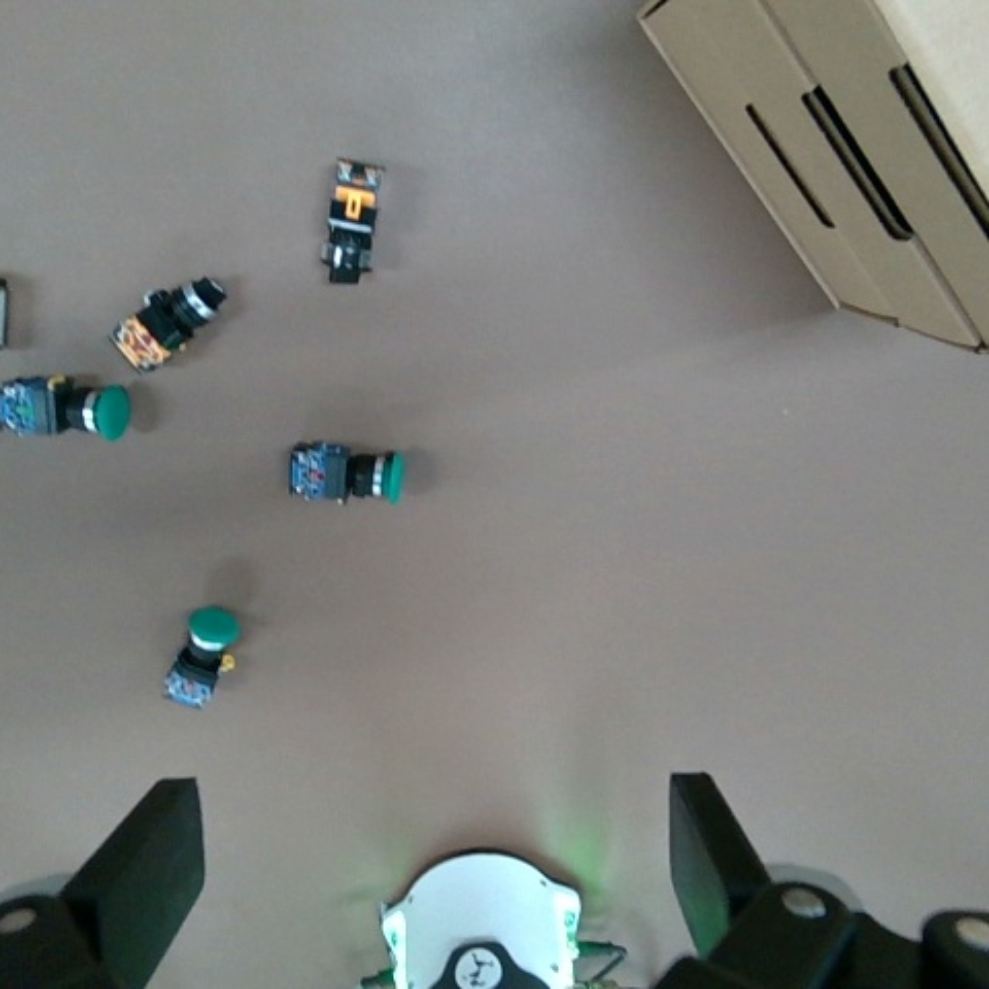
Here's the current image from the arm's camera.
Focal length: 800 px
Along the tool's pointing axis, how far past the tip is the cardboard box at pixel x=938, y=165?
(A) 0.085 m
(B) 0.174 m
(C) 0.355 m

B

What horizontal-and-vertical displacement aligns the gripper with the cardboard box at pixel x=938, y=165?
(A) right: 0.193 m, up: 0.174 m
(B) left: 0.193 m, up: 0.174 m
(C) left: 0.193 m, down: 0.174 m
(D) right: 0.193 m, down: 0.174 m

A

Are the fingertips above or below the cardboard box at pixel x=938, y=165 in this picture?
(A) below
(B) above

A

